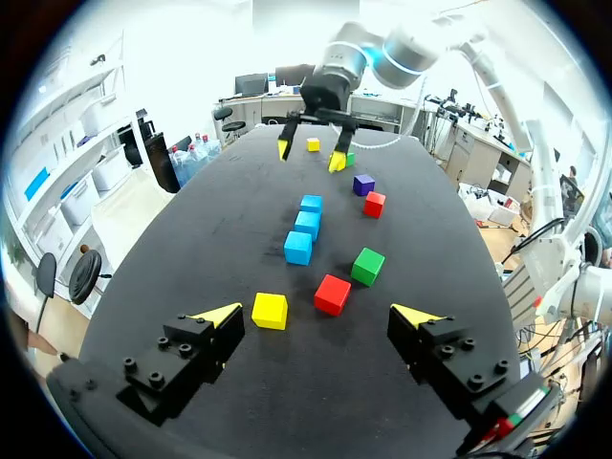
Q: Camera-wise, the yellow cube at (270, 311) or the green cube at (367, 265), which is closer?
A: the yellow cube
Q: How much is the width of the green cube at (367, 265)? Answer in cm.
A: 3.3cm
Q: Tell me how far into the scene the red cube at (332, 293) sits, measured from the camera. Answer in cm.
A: 20.5cm
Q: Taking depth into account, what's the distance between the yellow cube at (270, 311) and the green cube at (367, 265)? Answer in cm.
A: 12.2cm
